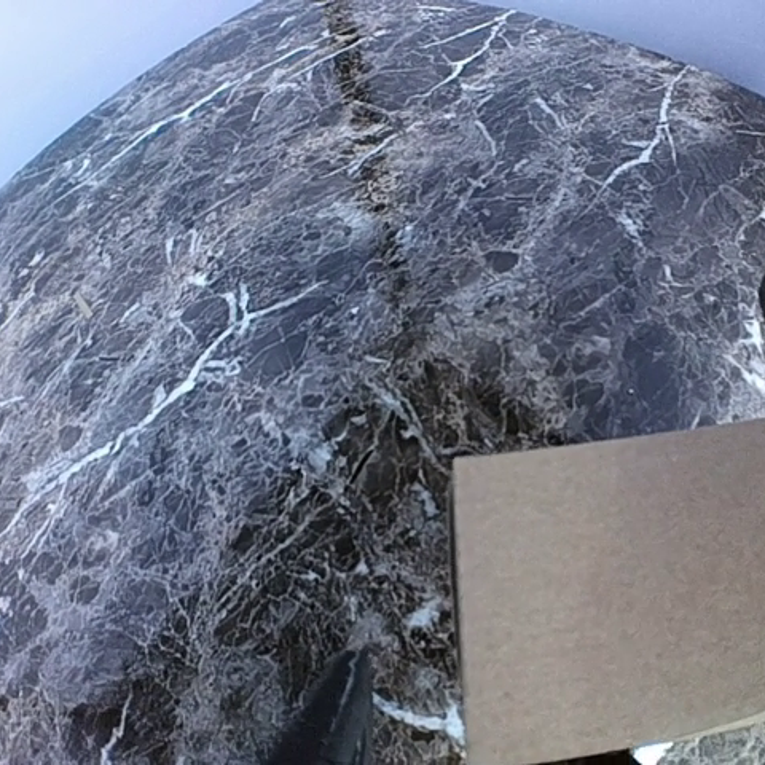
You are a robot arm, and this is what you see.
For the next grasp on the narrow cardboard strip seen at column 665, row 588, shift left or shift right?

Right.

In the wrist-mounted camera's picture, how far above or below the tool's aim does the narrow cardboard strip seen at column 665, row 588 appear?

Up by 1.1 in.

